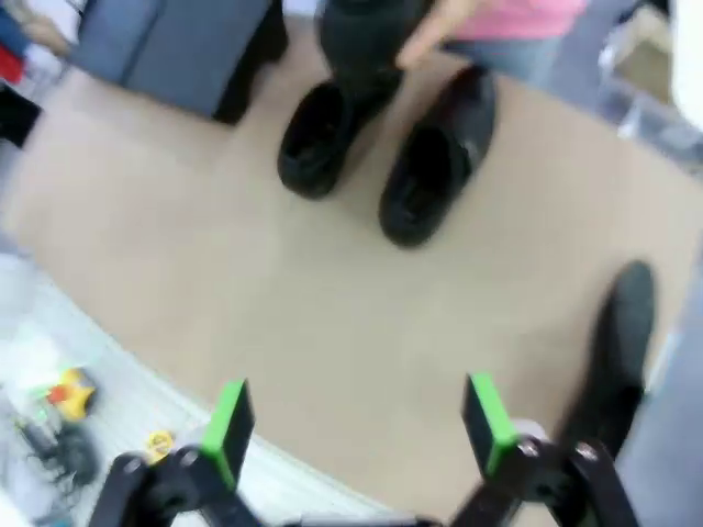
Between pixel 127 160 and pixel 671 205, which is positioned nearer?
pixel 671 205

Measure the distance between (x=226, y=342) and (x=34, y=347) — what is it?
0.561 m

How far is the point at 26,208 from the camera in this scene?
61.7cm

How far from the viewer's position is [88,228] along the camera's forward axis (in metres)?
0.574

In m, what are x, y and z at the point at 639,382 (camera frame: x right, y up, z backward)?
(0.299, -0.114, -0.326)

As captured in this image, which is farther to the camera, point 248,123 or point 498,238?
point 248,123

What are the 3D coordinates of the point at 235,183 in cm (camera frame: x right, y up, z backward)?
(-16.1, 12.4, -53.1)

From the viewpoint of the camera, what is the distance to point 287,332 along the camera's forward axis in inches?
19.45

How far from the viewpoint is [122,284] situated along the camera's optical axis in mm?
547

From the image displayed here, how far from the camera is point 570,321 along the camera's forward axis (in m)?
0.435

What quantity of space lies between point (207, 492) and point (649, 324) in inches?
19.80

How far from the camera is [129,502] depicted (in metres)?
0.074

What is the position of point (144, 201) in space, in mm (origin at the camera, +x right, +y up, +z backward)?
(-321, 111, -557)

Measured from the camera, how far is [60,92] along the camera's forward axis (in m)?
0.644

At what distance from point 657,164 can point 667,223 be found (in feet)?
0.286

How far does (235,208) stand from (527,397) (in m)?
0.451

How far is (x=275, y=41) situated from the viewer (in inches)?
19.89

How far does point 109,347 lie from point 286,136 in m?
0.581

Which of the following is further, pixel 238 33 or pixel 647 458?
pixel 647 458

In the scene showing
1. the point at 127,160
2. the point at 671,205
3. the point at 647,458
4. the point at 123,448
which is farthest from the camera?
the point at 647,458

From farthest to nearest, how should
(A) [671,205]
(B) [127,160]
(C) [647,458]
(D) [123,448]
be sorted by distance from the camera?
1. (C) [647,458]
2. (D) [123,448]
3. (B) [127,160]
4. (A) [671,205]

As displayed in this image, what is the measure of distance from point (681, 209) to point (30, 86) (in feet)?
11.632

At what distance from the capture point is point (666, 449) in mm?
1104
